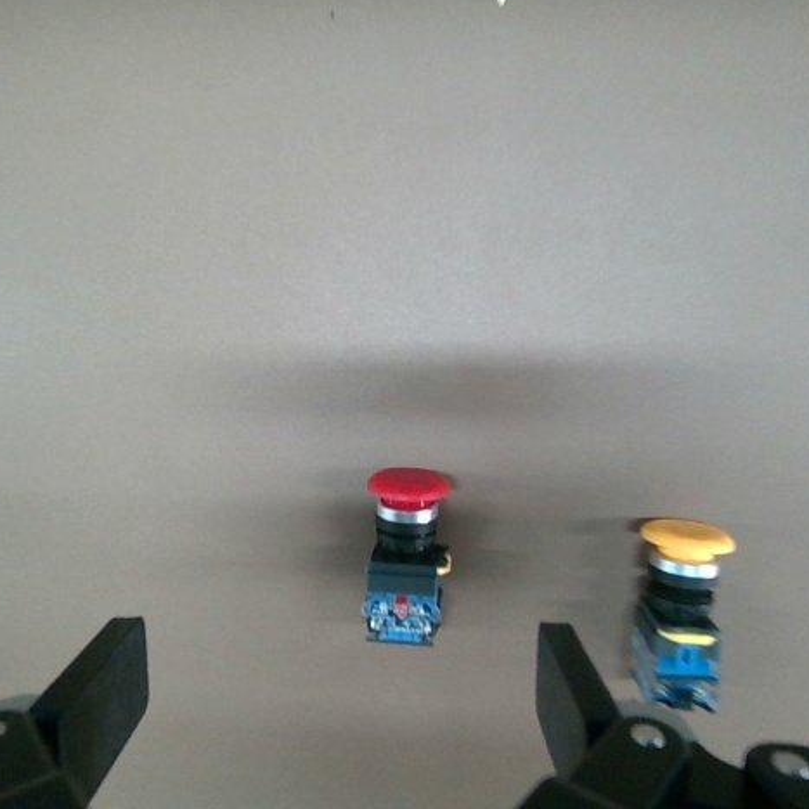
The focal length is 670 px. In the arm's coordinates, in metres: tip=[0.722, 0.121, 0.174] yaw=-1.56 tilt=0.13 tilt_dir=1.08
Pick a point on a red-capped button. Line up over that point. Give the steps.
Red-capped button: at (409, 489)
Where the gripper would land: (401, 511)
Error right in the picture ≈ 0.004 m
Error up in the picture ≈ 0.009 m
Picture right, in the arm's axes = (cos(yaw), sin(yaw)) = (cos(-1.56), sin(-1.56)) = (0.011, -1.000)
Picture up, in the arm's axes = (-sin(yaw), cos(yaw)) = (1.000, 0.011)
Move = error right × picture right + error up × picture up = 0.004 × (0.011, -1.000) + 0.009 × (1.000, 0.011) = (0.009, -0.004) m
New position = tip + move = (0.722, 0.121) + (0.009, -0.004) = (0.731, 0.117) m
Distance to move = √(0.009² + (-0.004)²) = 0.010 m
Lined up to begin with (within 0.02 m)? 0.010 < 0.02, so yes
